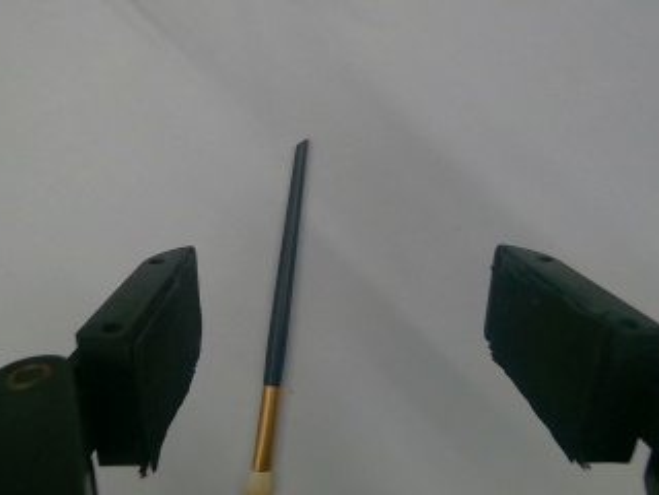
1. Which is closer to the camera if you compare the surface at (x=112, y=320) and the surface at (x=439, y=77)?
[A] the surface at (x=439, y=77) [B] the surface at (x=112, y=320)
[B] the surface at (x=112, y=320)
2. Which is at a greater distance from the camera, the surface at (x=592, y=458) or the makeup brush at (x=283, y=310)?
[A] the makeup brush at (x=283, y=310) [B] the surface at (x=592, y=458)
[A] the makeup brush at (x=283, y=310)
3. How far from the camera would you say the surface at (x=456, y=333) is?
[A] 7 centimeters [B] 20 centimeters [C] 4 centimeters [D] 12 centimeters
[B] 20 centimeters
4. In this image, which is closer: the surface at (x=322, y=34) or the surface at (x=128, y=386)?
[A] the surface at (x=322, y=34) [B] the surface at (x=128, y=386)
[B] the surface at (x=128, y=386)
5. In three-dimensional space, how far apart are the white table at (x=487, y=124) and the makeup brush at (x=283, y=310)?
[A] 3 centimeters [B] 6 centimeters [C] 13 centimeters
[C] 13 centimeters
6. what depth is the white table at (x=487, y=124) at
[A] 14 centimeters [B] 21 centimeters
[B] 21 centimeters
